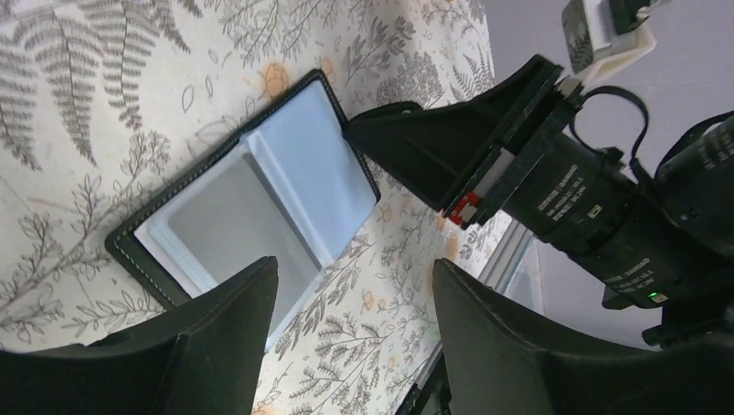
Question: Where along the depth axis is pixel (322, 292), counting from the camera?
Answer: 25.7 centimetres.

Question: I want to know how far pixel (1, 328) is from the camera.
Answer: 13.2 centimetres.

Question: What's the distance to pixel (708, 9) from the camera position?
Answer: 40.0 centimetres.

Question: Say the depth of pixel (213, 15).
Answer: 19.0 centimetres.

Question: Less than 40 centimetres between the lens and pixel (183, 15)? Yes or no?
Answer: Yes.

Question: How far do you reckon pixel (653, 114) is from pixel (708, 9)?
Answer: 11.2 centimetres.

